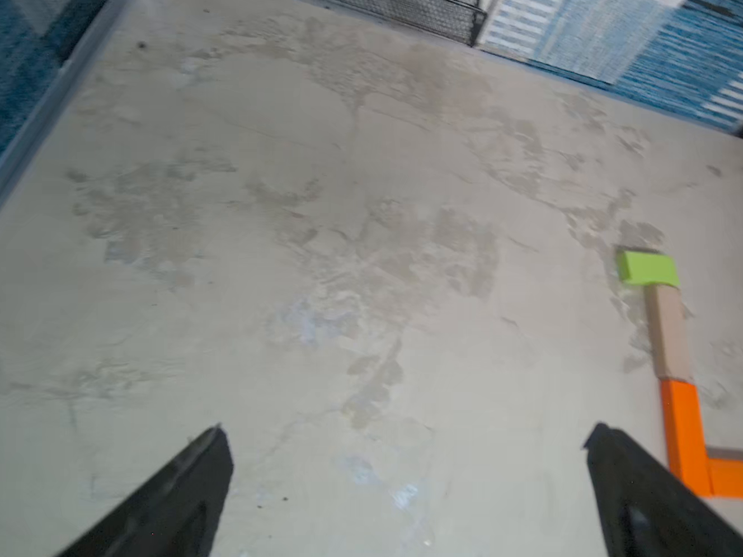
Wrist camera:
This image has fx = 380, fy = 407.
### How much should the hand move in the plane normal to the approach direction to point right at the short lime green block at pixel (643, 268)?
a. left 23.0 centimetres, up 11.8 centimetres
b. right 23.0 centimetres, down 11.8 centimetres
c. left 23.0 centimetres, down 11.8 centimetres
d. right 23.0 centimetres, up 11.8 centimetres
b

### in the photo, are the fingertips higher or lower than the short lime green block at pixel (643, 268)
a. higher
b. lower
b

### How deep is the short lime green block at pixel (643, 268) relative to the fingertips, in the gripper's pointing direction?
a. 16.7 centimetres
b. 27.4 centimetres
b

